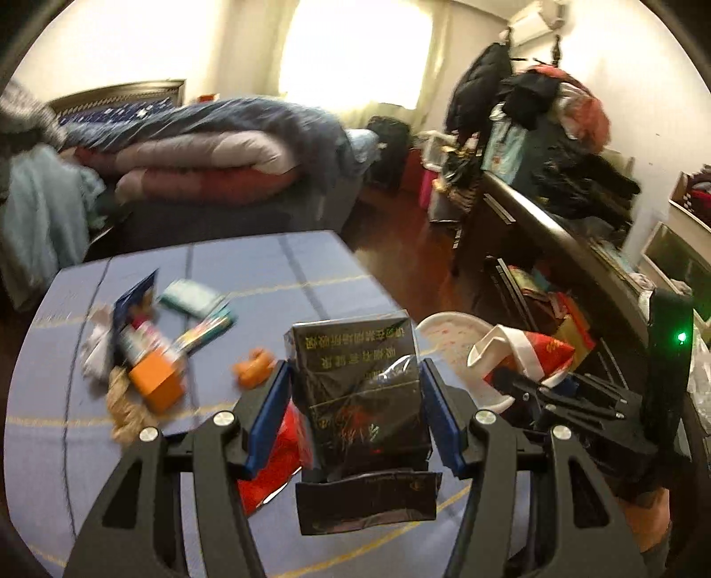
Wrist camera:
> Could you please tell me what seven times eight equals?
Seven times eight equals fifty-six.
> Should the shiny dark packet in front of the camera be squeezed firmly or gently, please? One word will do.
Gently
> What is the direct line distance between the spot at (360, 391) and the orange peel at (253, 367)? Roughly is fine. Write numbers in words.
sixteen centimetres
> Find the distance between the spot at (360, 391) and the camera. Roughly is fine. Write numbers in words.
eleven centimetres
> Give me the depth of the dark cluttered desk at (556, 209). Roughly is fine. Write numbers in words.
sixty-three centimetres
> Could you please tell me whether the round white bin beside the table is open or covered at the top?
Open at the top
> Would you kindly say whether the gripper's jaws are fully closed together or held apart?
Held apart, partly open
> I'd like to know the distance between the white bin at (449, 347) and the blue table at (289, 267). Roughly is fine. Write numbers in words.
thirty-seven centimetres
